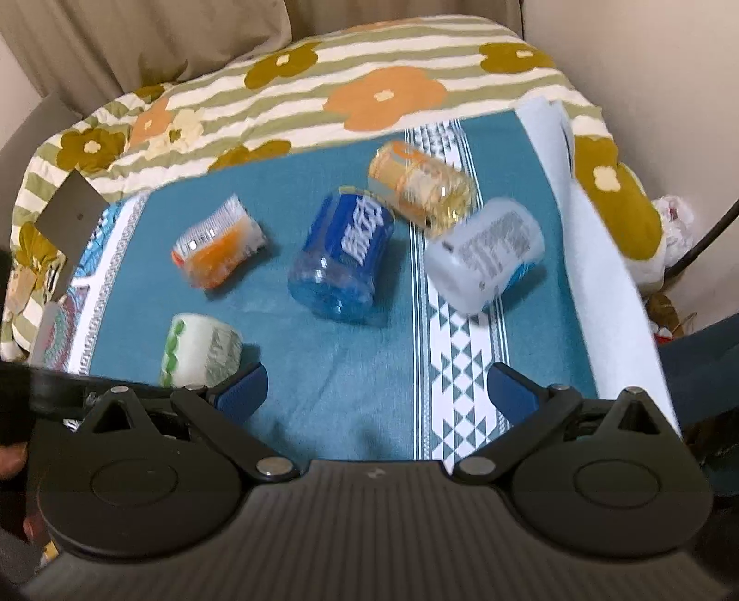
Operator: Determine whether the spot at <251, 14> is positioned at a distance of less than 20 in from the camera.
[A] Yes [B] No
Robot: B
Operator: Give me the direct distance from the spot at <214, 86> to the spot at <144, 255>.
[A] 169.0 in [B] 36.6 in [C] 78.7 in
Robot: B
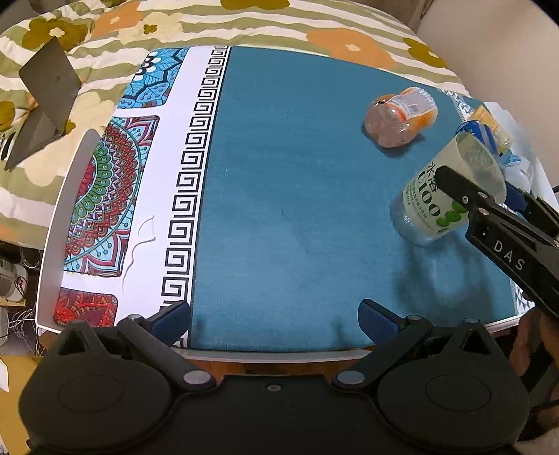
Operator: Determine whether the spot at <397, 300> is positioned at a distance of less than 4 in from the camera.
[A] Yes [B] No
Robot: B
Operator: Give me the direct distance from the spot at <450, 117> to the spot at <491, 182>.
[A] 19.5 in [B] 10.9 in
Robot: B
